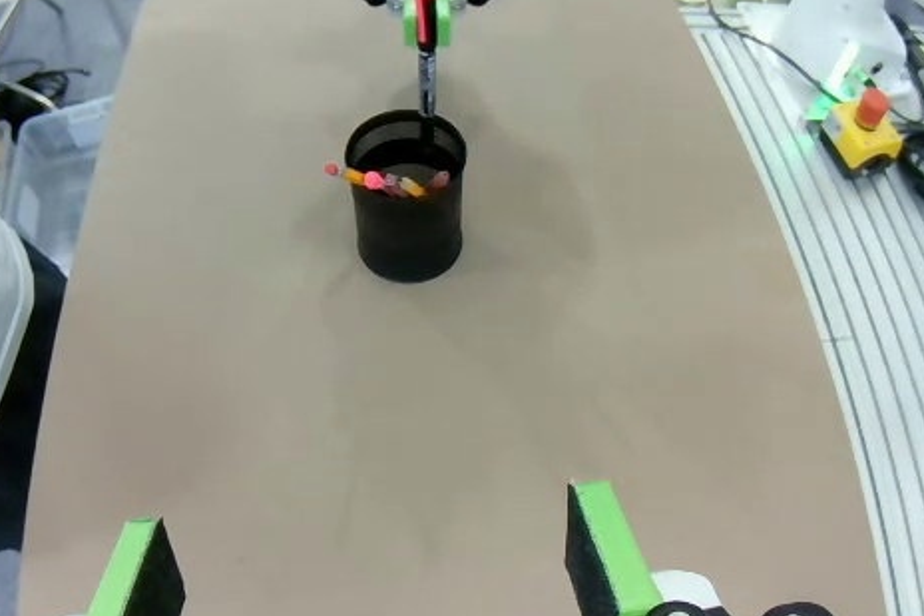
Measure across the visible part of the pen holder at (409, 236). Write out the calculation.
True span ≈ 12.4 cm
Edges: (405, 112), (405, 282)
Span in pixels = 282 − 112 = 170 px
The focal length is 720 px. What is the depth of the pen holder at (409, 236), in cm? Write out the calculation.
Distance from the camera = focal length × true span ÷ span in pixels = 720 × 12.4 ÷ 170 = 52.5 cm
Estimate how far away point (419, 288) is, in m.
0.538
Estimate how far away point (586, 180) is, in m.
0.575
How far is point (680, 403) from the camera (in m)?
0.471
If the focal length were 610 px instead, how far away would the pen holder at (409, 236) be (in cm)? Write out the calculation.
Distance from the camera = focal length × true span ÷ span in pixels = 610 × 12.4 ÷ 170 = 44.5 cm
